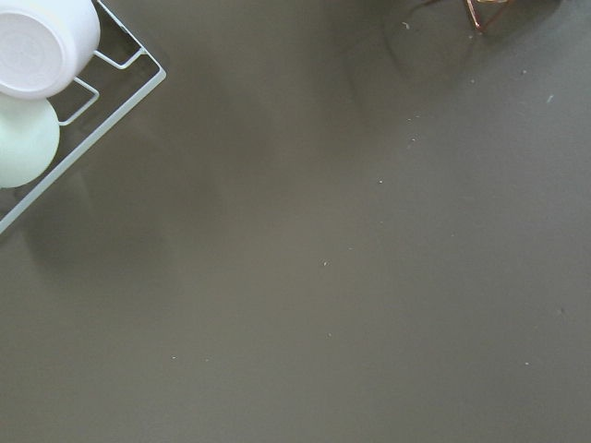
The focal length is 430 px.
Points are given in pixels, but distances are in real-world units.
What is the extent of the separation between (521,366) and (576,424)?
0.08m

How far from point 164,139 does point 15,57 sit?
0.15 m

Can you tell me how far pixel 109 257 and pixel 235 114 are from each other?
0.17 metres

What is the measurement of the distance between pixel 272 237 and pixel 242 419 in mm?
167

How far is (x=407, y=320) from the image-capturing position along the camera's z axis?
1.276ft

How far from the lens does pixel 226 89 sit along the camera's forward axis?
15.14 inches

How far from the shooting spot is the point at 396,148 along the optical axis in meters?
0.39

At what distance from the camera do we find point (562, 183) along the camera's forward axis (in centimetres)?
38.9

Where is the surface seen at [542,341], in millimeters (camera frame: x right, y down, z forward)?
(225, 108, 391)

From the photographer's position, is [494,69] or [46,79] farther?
[494,69]

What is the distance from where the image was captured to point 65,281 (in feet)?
1.26

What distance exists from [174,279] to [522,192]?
0.32 m

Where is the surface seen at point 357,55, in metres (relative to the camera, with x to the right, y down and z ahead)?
(0.056, -0.151, 0.386)

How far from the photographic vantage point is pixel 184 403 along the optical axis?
1.270 ft

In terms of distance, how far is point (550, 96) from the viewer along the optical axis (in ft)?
1.27

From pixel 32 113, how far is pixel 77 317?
192 millimetres

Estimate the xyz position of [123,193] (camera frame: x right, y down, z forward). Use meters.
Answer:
(-0.154, -0.027, 0.384)

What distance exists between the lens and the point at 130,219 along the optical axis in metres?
0.39

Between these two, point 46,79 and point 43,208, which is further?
point 43,208

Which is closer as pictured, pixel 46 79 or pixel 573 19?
pixel 46 79

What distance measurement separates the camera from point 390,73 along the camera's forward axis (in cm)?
38.6
